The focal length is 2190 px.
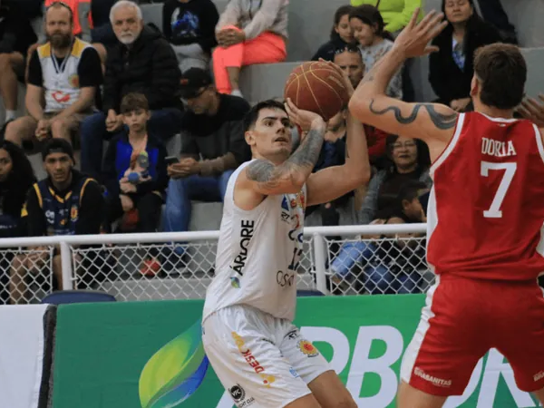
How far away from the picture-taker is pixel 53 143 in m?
18.5

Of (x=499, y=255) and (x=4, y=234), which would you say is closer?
(x=499, y=255)

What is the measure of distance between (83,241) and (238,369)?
5021 mm

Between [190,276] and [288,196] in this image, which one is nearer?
[288,196]

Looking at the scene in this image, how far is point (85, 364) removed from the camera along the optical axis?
14763 mm

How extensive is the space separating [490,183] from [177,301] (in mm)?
4859

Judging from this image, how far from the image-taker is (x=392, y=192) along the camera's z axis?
57.1ft

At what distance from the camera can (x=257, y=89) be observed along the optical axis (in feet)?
72.1

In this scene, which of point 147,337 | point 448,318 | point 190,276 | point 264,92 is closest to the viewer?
point 448,318

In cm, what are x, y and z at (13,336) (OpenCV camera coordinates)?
(-177, 91, 1501)

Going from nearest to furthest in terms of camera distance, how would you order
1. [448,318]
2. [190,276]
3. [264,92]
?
[448,318] → [190,276] → [264,92]

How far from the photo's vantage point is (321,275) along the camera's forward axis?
15157mm

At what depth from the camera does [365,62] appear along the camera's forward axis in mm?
19658

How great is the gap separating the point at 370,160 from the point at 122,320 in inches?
160

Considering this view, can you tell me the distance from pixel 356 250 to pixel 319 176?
3079mm

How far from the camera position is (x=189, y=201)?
19.0 metres

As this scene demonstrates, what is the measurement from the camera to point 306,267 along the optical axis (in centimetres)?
1580

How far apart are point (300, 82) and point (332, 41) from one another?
8562 mm

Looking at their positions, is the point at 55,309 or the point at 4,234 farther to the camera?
the point at 4,234

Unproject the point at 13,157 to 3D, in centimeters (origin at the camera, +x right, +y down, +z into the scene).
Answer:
(-228, -41, 1935)

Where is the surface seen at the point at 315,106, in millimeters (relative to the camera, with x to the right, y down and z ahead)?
(242, -535, 12055)

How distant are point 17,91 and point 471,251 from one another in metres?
13.7

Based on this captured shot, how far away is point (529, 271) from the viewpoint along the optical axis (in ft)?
33.1
